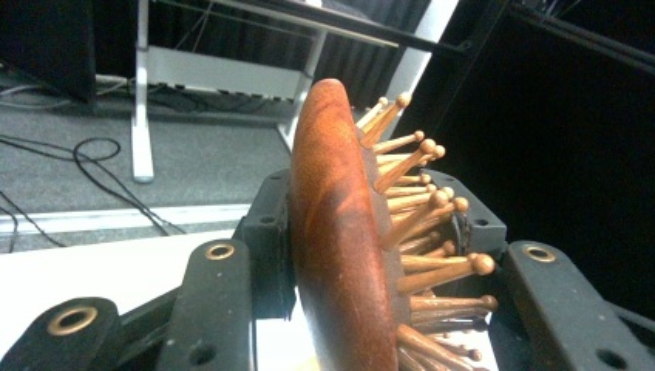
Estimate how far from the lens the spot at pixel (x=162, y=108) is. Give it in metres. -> 1.753 metres
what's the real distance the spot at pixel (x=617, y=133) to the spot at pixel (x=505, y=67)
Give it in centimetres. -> 44.1 centimetres
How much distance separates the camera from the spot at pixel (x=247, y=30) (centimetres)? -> 168.5 centimetres
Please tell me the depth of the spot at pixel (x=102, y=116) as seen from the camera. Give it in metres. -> 1.553 metres
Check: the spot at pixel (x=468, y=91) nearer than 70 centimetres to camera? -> no
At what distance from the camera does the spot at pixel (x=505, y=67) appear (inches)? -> 48.5 inches
